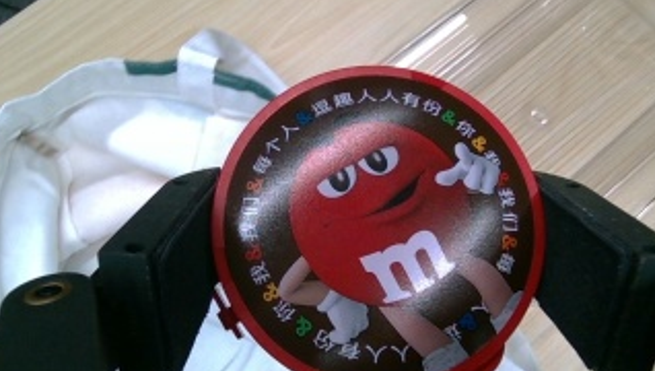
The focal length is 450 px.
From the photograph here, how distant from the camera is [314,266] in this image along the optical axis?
0.085m

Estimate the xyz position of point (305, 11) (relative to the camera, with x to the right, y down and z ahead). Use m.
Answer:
(-0.017, -0.142, 0.371)

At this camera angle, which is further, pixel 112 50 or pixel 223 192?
pixel 112 50

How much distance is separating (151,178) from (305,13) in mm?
180

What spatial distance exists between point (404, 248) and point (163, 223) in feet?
0.144

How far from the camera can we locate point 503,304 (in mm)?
84

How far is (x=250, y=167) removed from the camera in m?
0.090

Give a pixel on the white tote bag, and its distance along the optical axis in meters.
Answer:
(99,159), 0.322 meters

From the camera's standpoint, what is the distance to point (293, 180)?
8.8 centimetres

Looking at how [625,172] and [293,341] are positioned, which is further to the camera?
[625,172]

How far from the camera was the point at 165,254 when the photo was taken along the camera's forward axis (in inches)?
2.80

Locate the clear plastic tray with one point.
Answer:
(606, 54)

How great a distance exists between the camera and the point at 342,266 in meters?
0.085

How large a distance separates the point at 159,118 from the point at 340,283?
0.252m

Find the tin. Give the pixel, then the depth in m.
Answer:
(377, 229), 0.085 m

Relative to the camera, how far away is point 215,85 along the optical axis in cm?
27.8

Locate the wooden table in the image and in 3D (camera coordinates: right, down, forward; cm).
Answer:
(244,5), at (-6.9, -14.9, 37.6)

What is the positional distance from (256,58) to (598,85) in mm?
264

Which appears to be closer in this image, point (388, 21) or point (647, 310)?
point (647, 310)

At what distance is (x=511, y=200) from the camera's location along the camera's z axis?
8.8cm

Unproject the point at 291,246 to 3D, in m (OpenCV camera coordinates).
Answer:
(-0.007, 0.012, 0.086)
